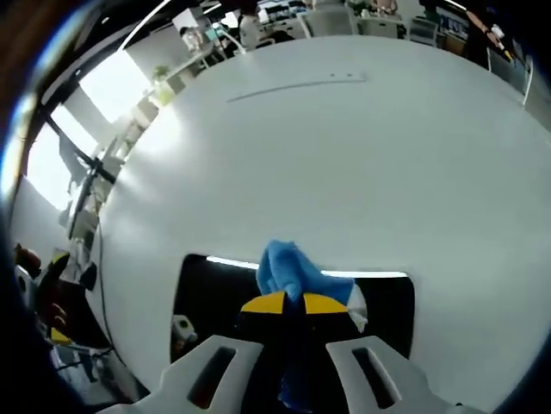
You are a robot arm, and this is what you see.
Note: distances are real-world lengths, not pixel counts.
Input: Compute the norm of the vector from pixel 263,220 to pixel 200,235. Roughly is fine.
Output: approx. 8 cm
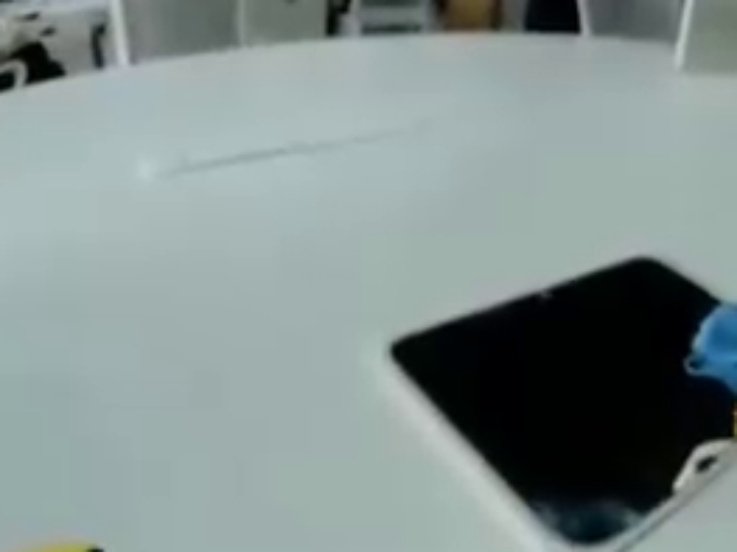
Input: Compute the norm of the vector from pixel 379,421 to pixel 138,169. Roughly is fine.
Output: approx. 41 cm
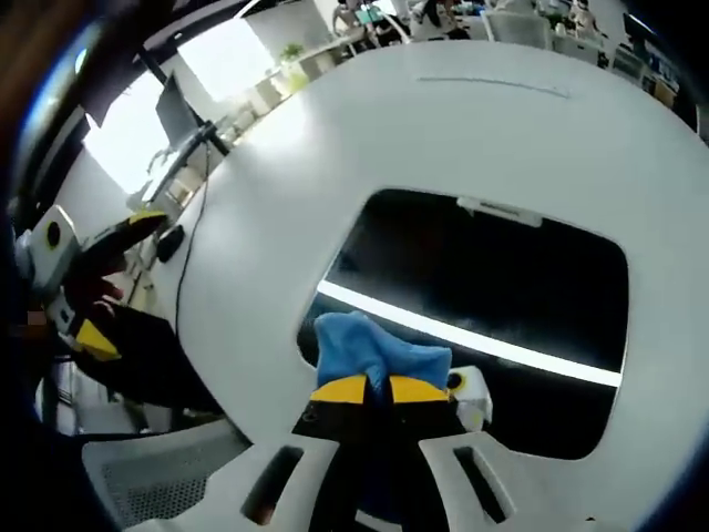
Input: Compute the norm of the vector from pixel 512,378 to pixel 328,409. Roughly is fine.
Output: approx. 10 cm
